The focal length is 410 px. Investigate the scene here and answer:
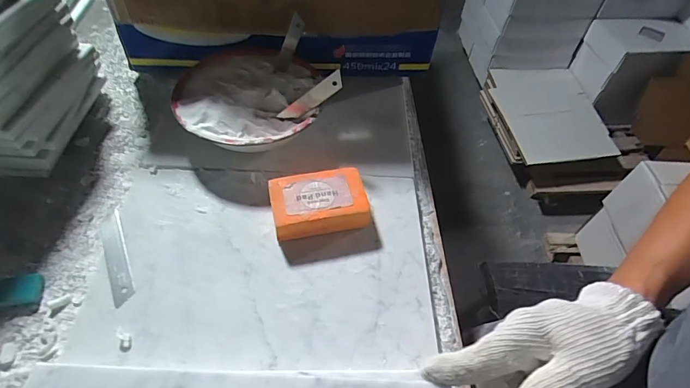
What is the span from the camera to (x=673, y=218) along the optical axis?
0.334 m

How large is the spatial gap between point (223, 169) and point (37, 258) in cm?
19.3

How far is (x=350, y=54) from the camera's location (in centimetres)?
53.7

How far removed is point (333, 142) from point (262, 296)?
20.3 cm

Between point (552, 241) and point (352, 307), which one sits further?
point (552, 241)

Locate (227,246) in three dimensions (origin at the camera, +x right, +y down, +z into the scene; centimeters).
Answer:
(-11.3, 5.0, 39.0)

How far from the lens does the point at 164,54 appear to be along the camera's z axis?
0.540 metres

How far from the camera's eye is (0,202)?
16.74 inches

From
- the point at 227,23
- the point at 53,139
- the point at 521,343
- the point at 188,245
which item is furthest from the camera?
the point at 227,23

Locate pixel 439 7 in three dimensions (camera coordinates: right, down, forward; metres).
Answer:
(0.123, -0.244, 0.530)

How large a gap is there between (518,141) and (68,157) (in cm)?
135.6

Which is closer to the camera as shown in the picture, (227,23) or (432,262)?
(432,262)

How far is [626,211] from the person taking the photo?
101.5 centimetres

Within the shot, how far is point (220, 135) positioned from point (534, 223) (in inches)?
49.76

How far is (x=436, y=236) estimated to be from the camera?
429 millimetres

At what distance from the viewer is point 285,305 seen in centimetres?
35.7

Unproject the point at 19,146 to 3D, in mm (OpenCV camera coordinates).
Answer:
(-318, -46, 397)

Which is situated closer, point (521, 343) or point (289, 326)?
point (521, 343)

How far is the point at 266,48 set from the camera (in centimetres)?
50.7

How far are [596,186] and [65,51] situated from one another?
1.537 meters

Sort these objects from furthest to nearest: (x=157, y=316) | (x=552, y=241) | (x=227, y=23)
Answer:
(x=552, y=241), (x=227, y=23), (x=157, y=316)

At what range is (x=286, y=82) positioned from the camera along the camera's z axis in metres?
0.475

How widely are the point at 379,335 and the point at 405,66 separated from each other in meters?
0.370
